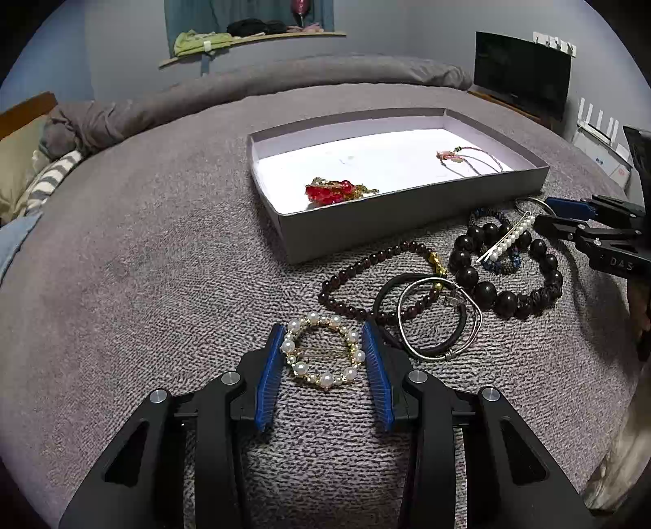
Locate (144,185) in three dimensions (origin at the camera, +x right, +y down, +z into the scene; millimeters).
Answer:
(-250, -115, 267)

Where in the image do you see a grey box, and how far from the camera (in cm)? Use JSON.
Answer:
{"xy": [407, 216], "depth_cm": 15.2}

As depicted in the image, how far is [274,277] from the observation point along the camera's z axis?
0.487 ft

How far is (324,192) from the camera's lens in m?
0.178

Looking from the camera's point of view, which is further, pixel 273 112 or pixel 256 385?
pixel 273 112

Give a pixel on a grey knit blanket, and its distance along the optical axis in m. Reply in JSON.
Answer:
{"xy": [163, 285], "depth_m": 0.148}

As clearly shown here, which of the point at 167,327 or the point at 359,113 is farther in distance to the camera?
the point at 359,113

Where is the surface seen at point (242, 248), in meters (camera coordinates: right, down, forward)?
(-0.058, -0.014, 0.168)

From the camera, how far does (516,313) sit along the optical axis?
0.113 m

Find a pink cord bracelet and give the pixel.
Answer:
[468,159]

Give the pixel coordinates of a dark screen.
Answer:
(523,73)

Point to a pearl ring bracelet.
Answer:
[324, 352]

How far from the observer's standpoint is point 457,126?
0.950ft

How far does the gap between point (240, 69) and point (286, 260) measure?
0.810 m

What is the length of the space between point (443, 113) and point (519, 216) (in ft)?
0.745

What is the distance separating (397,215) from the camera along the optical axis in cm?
14.8

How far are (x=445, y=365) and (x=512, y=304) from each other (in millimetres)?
55

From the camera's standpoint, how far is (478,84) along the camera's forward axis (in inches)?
44.33

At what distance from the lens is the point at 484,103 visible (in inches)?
23.14

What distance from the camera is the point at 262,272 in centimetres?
15.2

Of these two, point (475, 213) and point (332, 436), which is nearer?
point (332, 436)

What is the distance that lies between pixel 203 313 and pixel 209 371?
37 mm
